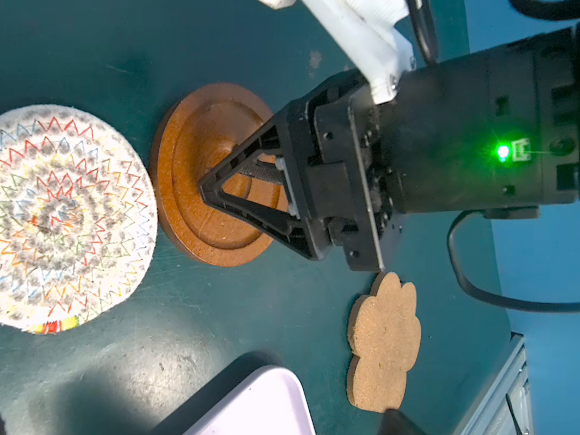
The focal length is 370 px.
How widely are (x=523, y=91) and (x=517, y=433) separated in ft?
2.127

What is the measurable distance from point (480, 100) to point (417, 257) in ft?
0.975

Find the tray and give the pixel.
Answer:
[246,431]

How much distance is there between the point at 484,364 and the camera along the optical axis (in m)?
0.571

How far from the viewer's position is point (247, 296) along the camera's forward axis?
0.850 ft

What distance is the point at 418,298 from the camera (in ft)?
1.432

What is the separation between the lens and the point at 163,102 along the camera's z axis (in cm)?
20.6

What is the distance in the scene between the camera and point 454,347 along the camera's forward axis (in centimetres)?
50.2

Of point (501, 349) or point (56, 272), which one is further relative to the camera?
point (501, 349)

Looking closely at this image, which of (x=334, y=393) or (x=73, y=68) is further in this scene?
(x=334, y=393)

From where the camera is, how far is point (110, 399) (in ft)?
0.611

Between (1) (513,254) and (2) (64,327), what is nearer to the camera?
(2) (64,327)

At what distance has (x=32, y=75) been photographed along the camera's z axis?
15.2 cm

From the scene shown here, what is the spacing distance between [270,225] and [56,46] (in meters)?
0.137

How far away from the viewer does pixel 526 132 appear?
150 mm

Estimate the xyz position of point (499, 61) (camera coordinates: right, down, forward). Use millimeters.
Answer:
(69, -51, 153)

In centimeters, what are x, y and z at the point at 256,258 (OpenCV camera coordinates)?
(-2.7, 2.8, 26.4)

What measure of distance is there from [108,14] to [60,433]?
8.10 inches
